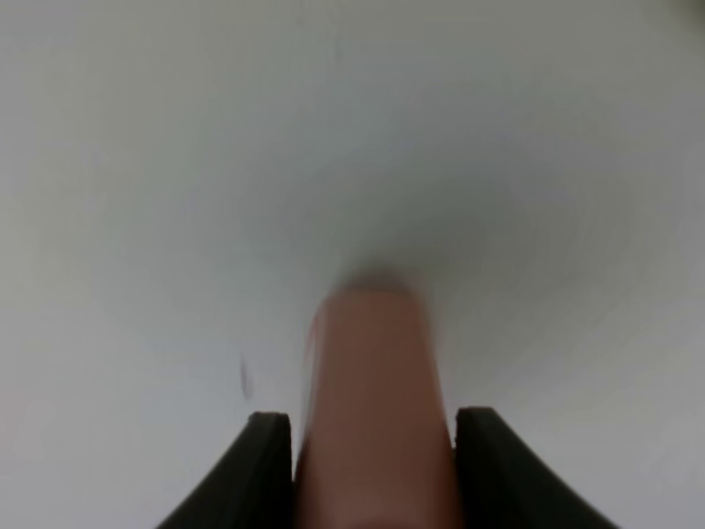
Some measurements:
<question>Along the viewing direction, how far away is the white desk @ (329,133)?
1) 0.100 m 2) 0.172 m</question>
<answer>2</answer>
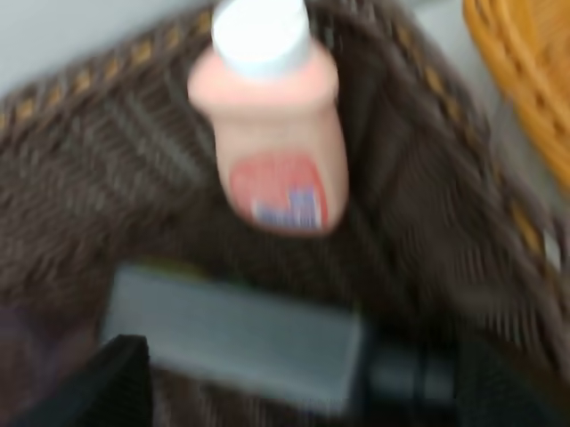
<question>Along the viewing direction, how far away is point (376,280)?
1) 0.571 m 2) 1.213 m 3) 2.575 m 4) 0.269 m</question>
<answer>4</answer>
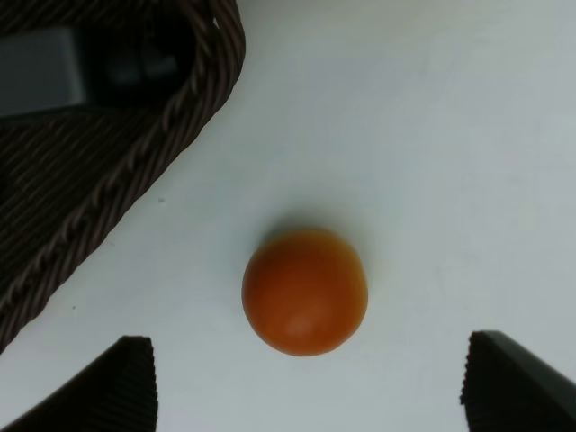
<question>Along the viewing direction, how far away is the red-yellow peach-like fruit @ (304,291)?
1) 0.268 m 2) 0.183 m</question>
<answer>1</answer>
